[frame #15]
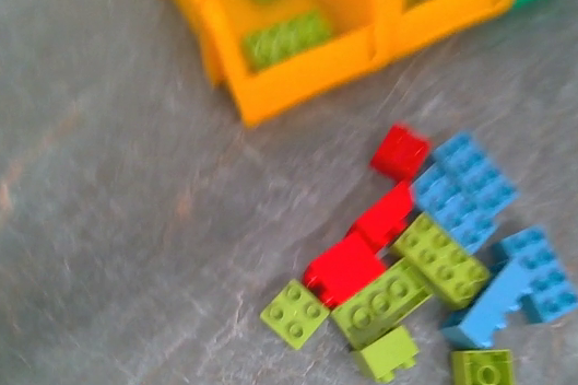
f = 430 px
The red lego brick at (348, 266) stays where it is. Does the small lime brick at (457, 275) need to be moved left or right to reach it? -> left
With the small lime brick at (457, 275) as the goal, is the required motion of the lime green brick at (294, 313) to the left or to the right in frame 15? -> right
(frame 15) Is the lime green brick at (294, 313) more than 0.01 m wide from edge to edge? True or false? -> true
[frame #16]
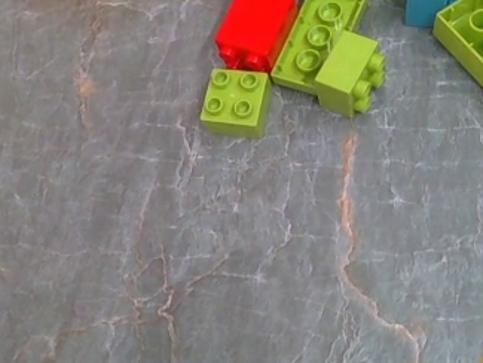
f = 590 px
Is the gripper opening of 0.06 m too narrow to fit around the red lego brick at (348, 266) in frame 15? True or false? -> false
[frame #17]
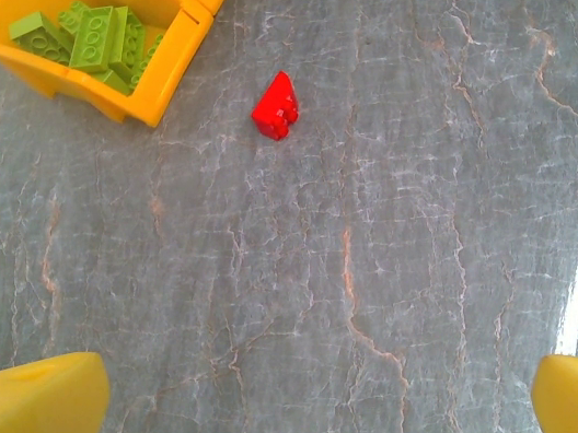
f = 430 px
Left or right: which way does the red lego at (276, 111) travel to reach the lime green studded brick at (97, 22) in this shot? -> left
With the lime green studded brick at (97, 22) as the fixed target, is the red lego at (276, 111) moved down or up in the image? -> up
